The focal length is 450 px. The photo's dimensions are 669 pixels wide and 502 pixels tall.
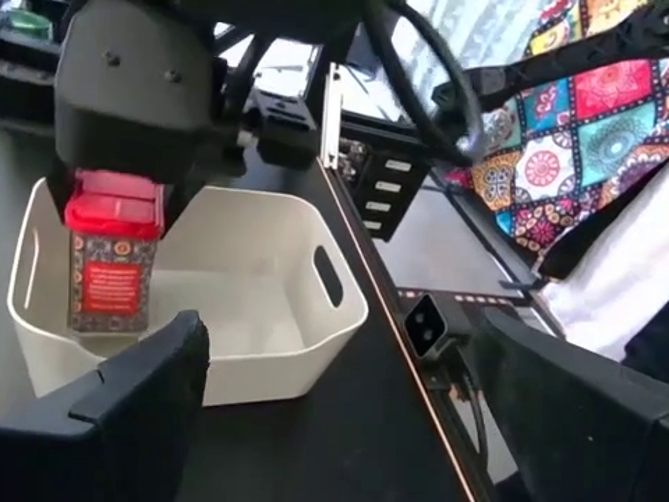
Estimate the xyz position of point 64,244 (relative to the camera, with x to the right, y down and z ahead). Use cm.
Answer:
(-18.8, -0.4, 29.9)

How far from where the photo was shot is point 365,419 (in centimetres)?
32.4

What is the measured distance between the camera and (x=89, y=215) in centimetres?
21.8

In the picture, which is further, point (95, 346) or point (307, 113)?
point (95, 346)

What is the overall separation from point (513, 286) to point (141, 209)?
7.407 feet

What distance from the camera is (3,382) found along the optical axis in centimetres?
24.5

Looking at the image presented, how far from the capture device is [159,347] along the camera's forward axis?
80mm

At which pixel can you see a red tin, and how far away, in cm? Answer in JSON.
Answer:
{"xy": [110, 265], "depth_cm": 23.6}

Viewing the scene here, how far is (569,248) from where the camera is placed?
2101 mm

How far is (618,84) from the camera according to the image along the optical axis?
1998mm

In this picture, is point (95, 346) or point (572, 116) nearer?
point (95, 346)

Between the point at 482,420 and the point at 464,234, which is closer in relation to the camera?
the point at 482,420

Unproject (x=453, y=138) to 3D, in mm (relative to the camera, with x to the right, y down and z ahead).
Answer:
(200, -191, 787)

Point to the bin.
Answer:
(265, 347)

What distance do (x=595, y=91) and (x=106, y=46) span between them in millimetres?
2373

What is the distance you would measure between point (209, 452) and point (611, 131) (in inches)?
87.19

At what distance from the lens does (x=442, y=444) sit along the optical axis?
0.33m

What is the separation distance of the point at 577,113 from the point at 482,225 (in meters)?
0.70

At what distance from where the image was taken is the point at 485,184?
2.60m
